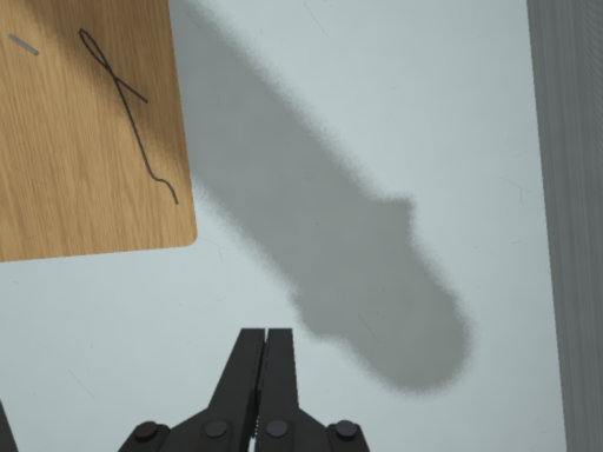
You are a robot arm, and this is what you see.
Lining up the fingers on the driver bit means moving them 26.7 centimetres to the left and 19.0 centimetres up.
The sideways correction needed to align the end effector with pixel 57,257 is 25.8 centimetres to the left.
Moving straight along its axis, the tool tip reaches the level of pixel 57,257 after 25.4 centimetres.
Lining up the fingers on pixel 326,98 means moving them 4.6 centimetres to the right and 13.9 centimetres up.
Ignoring sideways offset, the driver bit is ahead of the fingertips along the approach axis by 25.9 centimetres.
As far as I can tell, pixel 326,98 is 36.3 centimetres from the camera.
